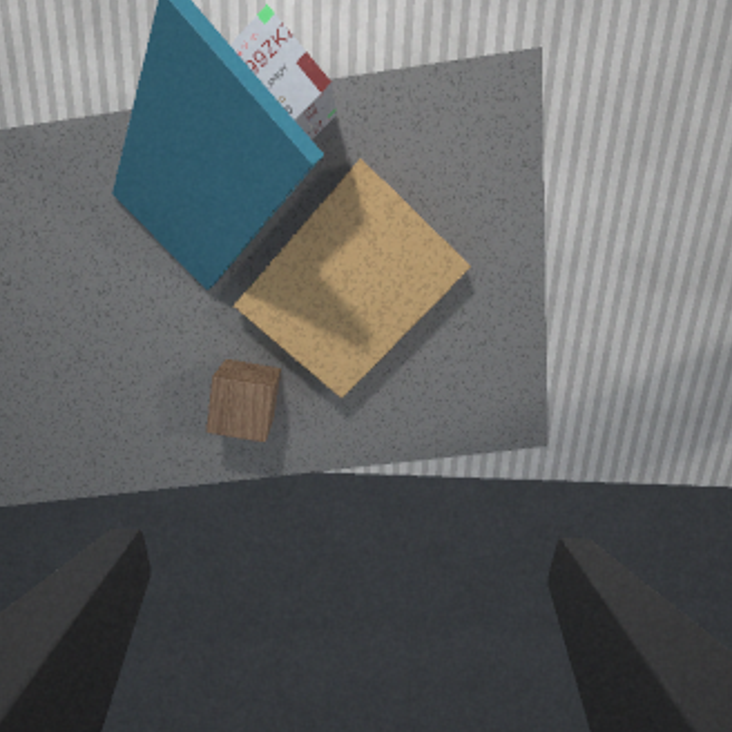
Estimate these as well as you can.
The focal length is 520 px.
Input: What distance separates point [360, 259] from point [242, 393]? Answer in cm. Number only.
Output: 13.0
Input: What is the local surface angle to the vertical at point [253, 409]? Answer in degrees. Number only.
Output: 90
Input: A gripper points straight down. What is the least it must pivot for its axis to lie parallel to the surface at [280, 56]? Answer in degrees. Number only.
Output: 90
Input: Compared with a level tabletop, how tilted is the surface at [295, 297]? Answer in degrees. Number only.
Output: 0
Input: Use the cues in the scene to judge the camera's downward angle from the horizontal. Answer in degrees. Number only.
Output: 72
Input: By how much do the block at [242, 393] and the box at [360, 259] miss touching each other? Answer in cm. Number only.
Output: 2.1
